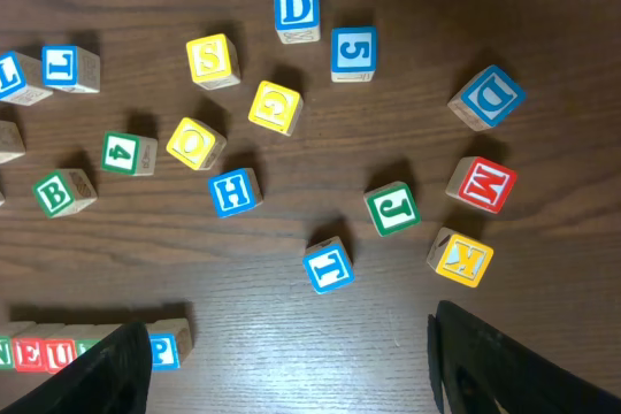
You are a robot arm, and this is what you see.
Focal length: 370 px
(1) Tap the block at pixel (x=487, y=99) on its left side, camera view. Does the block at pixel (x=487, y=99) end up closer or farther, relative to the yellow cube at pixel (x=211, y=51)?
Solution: farther
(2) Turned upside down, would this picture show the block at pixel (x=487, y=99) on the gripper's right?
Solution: no
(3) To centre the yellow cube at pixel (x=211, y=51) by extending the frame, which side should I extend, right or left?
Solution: left
